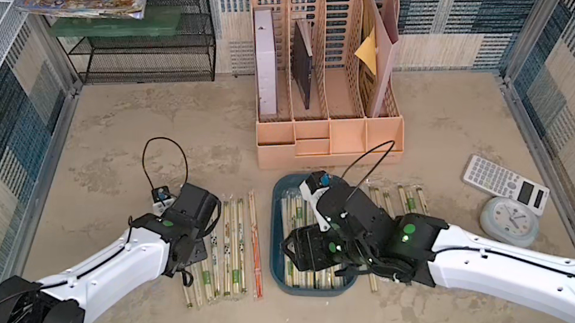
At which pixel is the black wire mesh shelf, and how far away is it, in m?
(189, 56), 1.221 m
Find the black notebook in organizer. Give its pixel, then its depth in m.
(300, 52), 1.039 m
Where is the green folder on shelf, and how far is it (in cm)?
(150, 25), 96.4 cm
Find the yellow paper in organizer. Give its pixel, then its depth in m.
(366, 52), 0.906 m
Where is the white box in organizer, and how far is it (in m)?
(264, 23), 1.048 m
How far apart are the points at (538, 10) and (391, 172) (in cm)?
52.6
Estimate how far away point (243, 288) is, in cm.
87.1
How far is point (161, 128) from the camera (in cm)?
114.7
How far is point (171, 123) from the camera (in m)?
1.145
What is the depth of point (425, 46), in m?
1.219
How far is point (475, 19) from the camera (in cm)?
114.8
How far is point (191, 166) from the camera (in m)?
1.059
